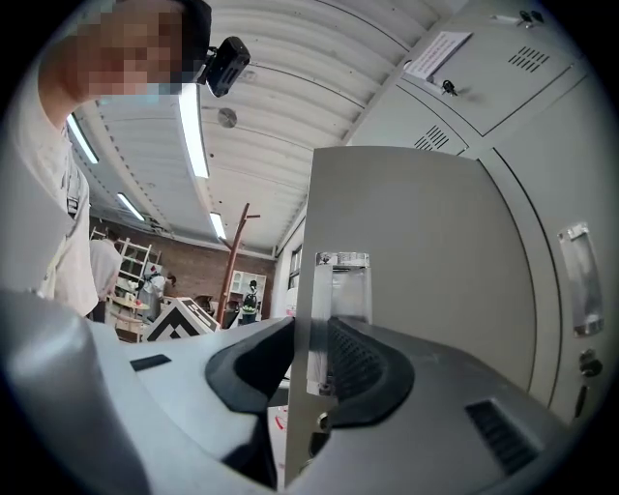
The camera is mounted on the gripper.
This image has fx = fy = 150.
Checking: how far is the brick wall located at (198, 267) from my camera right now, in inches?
About 156.4 in
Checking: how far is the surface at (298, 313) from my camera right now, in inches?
About 4.2 in
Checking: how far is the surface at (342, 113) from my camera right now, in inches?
About 47.2 in
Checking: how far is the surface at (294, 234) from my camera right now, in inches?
About 130.6 in
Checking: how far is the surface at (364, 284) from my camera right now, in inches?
About 4.1 in
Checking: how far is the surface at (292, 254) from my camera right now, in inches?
About 163.4 in
